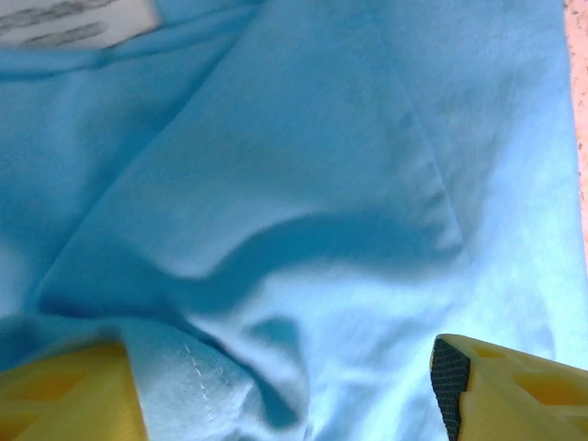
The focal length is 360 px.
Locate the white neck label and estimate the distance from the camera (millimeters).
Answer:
(77,20), 84 millimeters

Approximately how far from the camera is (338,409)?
0.116 m

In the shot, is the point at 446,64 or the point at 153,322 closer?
the point at 153,322

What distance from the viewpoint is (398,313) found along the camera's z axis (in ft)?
0.379

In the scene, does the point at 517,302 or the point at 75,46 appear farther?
the point at 517,302

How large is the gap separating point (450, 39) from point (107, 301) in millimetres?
122

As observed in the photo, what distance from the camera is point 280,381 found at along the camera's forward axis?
106mm

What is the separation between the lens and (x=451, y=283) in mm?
120

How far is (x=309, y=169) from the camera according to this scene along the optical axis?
0.099m

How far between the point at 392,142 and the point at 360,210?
0.022 metres

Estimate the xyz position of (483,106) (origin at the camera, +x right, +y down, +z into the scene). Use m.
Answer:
(0.062, -0.037, 0.116)

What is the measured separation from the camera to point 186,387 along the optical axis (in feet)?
0.291

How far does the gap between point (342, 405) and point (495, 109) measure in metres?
0.110

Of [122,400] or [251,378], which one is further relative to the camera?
[251,378]

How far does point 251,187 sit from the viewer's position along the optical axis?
94 millimetres

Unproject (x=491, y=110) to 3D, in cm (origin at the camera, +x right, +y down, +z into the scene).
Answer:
(6.5, -3.6, 11.7)

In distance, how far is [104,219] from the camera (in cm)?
8.3

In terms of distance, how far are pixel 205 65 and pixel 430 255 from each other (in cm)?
8.8
